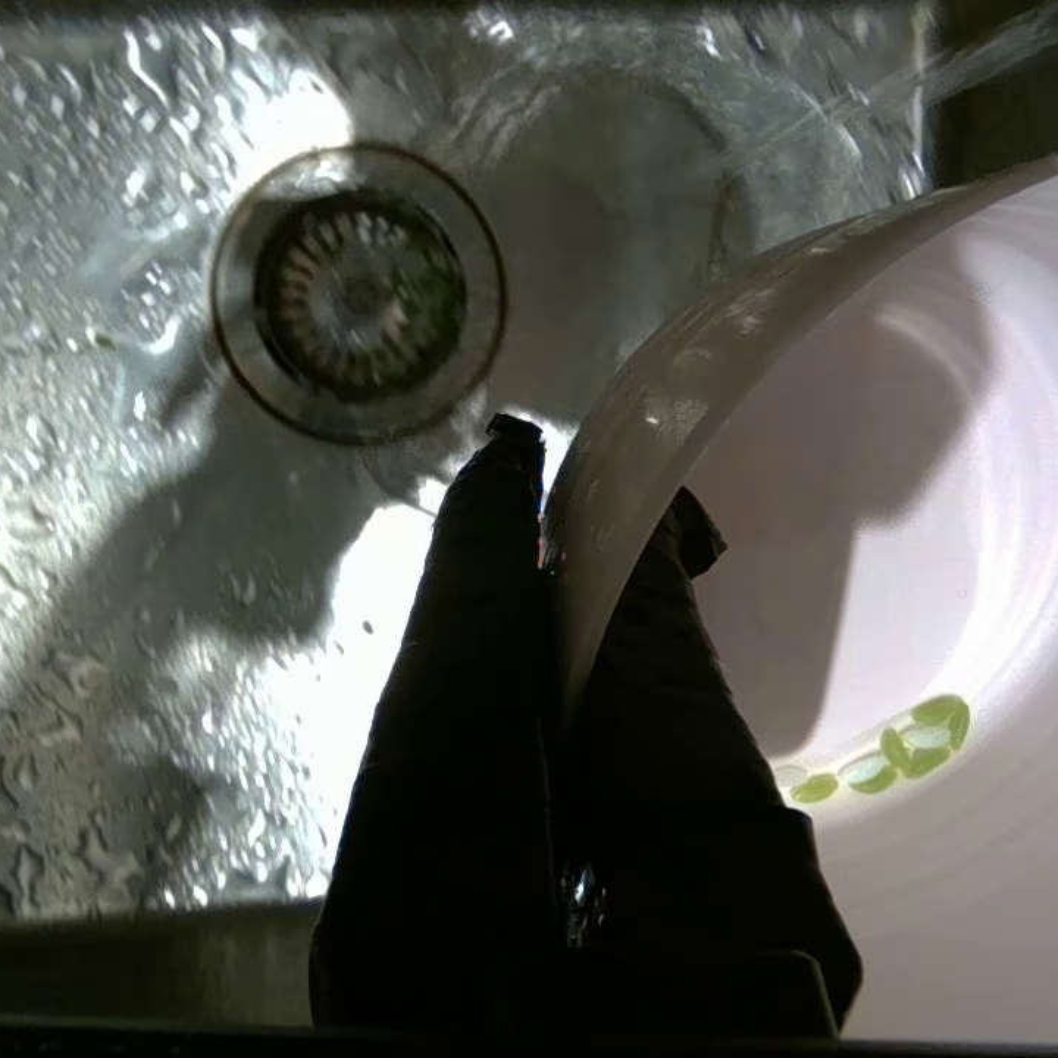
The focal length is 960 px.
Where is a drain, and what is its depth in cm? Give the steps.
Position in the image: (354, 266)
Endpoints: (358, 149), (358, 441)
Size in the image = 441 − 149 = 292 px
True size ≈ 12.0 cm
Distance from the camera = focal length × true size ÷ size in the image = 960 × 12.0 ÷ 292 = 39.5 cm
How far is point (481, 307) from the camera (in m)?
0.410
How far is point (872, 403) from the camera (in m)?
0.167
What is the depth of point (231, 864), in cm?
44.4
